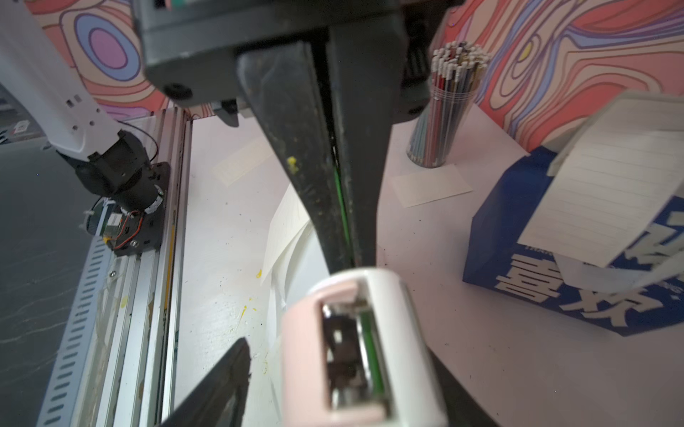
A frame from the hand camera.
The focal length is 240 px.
(1) Nearer to camera: the pen cup at (x=444, y=122), or the blue bag at (x=555, y=281)?
Solution: Weighing the pen cup at (x=444, y=122) against the blue bag at (x=555, y=281) for camera distance, the nearer is the blue bag.
(2) How far into the scene is the loose slip at (x=433, y=189), counting from the camera (centimetres)?
Solution: By my estimate, the loose slip at (x=433, y=189) is 46.5cm from the camera.
(3) Are the camera and the spot at (x=503, y=278) separated by more than 20cm? Answer yes or no.
Solution: yes
